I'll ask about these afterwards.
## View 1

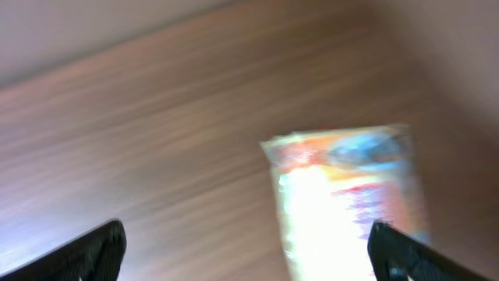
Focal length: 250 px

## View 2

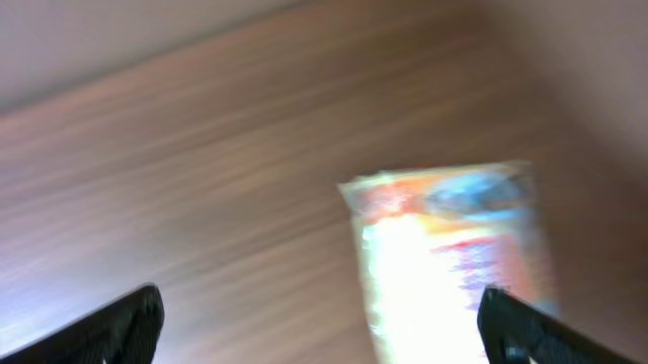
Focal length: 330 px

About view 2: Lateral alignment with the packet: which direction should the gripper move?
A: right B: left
A
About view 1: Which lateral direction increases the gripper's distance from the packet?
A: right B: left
B
